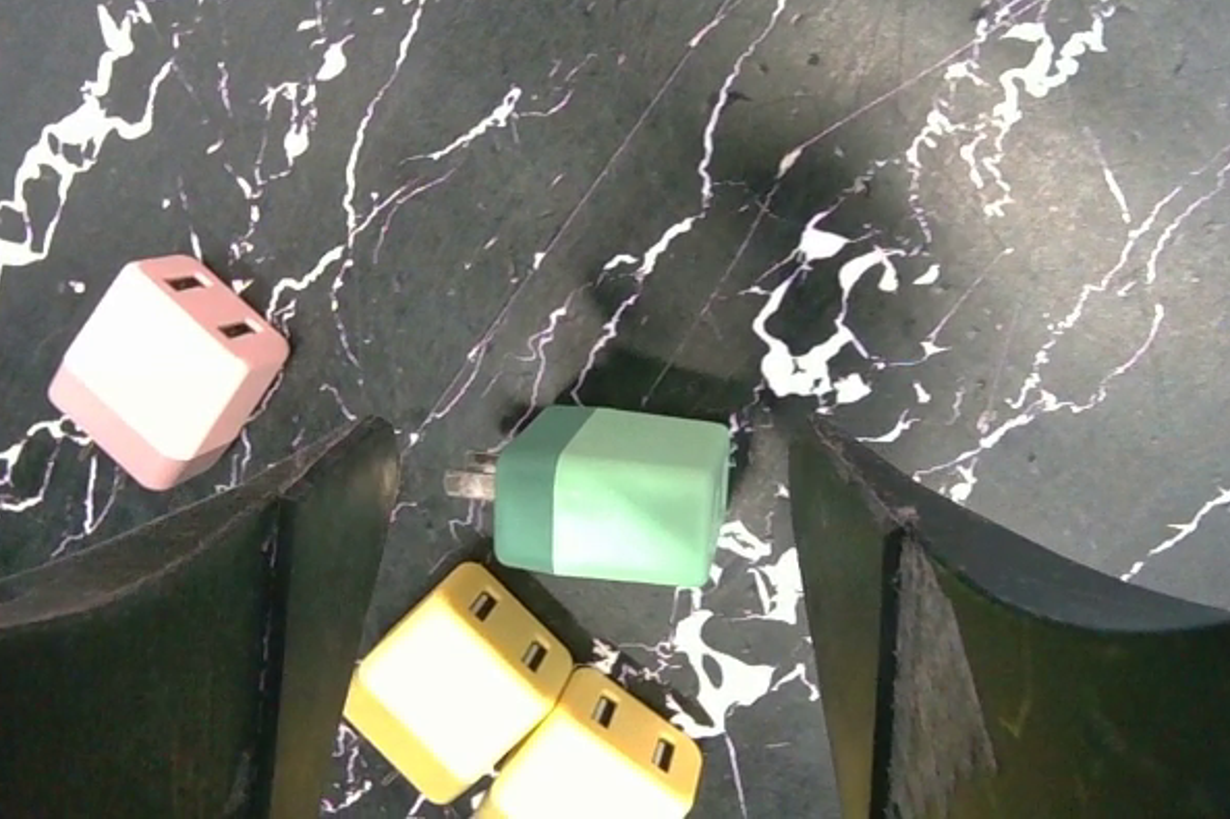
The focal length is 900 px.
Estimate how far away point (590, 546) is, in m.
0.183
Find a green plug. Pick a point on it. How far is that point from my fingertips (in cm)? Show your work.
Where the fingertips would meet: at (586, 437), depth ≈ 14.9 cm
Green plug: at (604, 486), depth ≈ 18.0 cm
Forward = object depth - fingertip depth = 18.0 - 14.9 = 3.1 cm
Right of the fingertips ≈ 0.2 cm
Down from the fingertips ≈ 1.4 cm
Total distance = sqrt(forward^2 + right^2 + down^2) = sqrt(3.1^2 + 0.2^2 + 1.4^2) = 3.4 cm
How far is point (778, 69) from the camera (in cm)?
19.5
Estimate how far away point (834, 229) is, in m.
0.199
